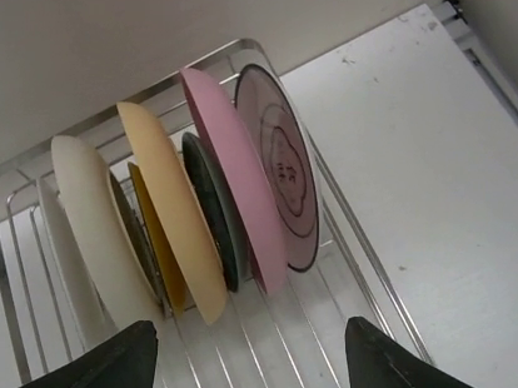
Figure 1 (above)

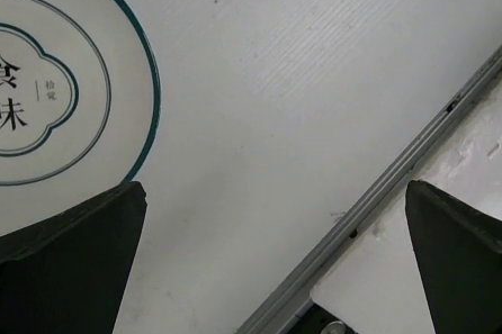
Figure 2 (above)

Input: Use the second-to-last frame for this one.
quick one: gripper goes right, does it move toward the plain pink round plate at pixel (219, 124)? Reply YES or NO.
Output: NO
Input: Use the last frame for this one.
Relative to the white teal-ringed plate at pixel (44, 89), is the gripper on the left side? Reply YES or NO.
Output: NO
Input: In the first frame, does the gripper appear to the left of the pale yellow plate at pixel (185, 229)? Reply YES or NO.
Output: NO
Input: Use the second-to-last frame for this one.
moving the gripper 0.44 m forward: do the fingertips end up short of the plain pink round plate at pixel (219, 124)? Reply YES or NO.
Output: NO
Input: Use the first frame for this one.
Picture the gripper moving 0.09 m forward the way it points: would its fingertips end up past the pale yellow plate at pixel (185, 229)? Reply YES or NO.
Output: NO
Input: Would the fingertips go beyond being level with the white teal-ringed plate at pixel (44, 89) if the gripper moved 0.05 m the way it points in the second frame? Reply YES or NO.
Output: NO
